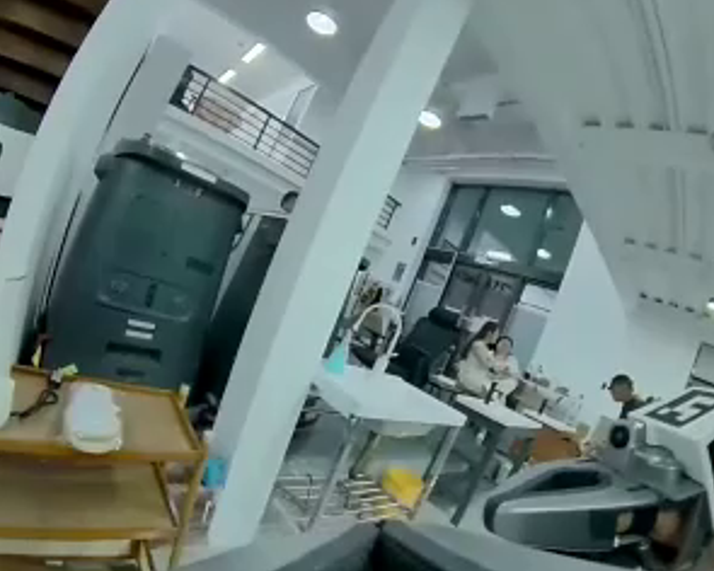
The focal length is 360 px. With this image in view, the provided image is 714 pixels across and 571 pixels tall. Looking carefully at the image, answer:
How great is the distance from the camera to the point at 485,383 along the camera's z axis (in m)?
3.360

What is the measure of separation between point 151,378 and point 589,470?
1.443 m

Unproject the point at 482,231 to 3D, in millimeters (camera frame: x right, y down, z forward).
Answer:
(2333, -1066, 6669)

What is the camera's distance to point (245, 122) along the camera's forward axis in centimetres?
585.6

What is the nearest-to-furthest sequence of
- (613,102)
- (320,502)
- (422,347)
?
(320,502) → (613,102) → (422,347)

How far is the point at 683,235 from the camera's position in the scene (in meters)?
2.756

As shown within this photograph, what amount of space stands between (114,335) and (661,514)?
1453 mm

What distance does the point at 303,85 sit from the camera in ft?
18.750

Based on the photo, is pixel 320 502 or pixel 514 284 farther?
pixel 514 284

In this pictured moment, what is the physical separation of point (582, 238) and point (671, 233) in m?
2.640

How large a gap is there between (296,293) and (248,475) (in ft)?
2.276

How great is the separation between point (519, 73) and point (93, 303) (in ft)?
8.392

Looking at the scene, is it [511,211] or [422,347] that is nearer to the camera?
[422,347]

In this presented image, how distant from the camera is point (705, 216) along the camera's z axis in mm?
2339

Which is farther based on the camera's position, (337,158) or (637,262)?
(637,262)

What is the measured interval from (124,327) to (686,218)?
13.093ft

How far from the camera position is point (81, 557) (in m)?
0.773

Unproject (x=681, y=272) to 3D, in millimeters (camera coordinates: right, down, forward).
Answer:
(3657, -305, 3326)

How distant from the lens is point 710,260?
9.184ft

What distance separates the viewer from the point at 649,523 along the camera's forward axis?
0.498 ft

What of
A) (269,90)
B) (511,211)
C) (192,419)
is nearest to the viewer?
(192,419)

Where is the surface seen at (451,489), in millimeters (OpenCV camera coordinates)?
(687, 1477, 2320)

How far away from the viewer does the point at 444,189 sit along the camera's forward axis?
6.890 m
